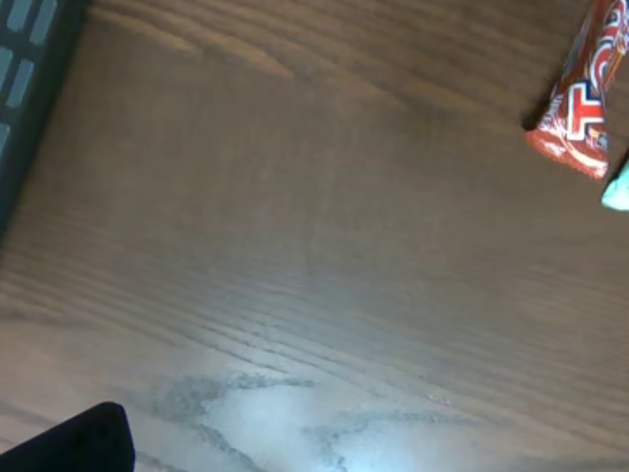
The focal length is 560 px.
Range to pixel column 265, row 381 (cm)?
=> 36.6
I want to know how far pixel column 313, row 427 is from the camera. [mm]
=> 362
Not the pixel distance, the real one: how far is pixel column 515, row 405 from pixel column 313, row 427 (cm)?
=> 13.1
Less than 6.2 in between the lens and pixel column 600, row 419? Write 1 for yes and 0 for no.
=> 0
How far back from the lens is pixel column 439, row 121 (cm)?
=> 35.1
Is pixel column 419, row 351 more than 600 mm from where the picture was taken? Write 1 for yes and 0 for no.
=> 0
